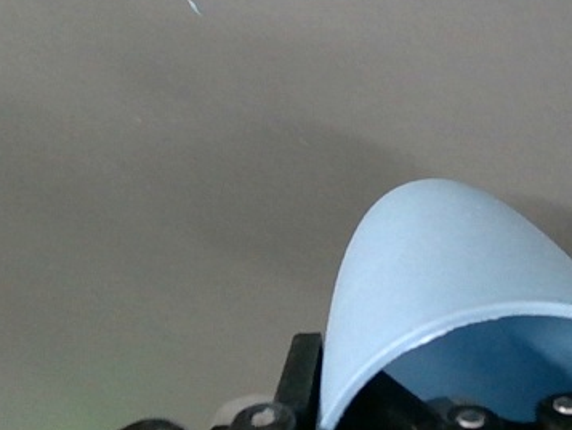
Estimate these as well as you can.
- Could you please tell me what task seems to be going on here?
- Possibly gripping or moving a cup
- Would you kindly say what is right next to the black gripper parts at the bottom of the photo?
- A light blue, cup-like object is right next to the black gripper parts.
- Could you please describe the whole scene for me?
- A smooth, pale blue object that looks like a cup is at the lower right, with its open end facing the bottom of the view. Black gripper parts with metal screws are along the bottom edge. Behind them is a plain grey-brown surface with soft shadows and a small pale mark near the top.
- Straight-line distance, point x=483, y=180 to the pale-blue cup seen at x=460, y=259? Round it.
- ~15 centimeters
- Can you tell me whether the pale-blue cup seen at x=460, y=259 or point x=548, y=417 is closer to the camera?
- That's point x=548, y=417.
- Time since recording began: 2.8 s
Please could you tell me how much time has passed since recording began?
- 2.8 s
